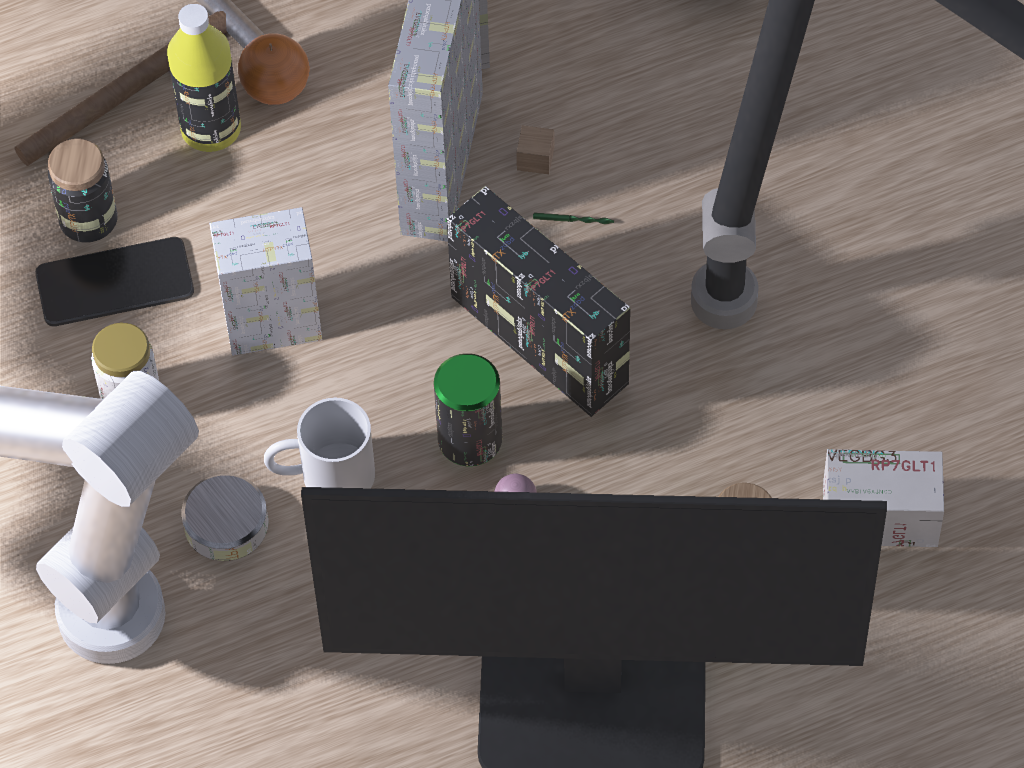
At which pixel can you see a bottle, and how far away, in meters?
(203, 82), 3.742 meters

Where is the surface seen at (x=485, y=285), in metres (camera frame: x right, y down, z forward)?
(-0.027, -0.100, 3.663)

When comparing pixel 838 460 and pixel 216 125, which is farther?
pixel 216 125

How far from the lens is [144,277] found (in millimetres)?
3766

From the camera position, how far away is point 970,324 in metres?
3.729

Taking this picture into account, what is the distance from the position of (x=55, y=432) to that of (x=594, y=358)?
0.658m

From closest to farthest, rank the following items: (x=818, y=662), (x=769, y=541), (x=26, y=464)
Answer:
(x=769, y=541)
(x=818, y=662)
(x=26, y=464)

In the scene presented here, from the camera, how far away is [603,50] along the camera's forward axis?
391.1 cm

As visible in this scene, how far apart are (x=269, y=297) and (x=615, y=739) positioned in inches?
22.61

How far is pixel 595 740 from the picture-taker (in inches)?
137.36

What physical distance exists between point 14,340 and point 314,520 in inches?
25.84

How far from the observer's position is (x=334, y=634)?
340.2 centimetres

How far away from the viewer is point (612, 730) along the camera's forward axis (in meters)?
3.494

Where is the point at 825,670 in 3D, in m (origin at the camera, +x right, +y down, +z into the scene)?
(0.308, 0.281, 3.533)

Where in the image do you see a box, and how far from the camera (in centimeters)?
[895, 484], 354.8 centimeters

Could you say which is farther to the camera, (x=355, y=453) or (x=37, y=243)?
(x=37, y=243)

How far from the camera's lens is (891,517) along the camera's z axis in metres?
3.548

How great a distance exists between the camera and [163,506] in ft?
11.935

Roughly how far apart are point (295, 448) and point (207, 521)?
0.114m
